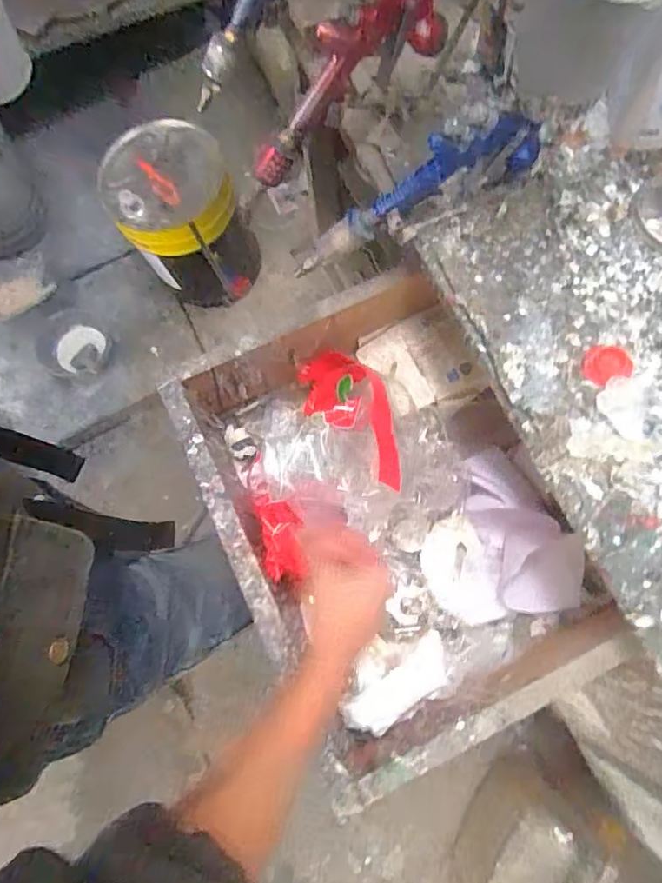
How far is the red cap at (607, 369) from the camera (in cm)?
54.4
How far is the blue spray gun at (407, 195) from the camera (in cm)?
59.2
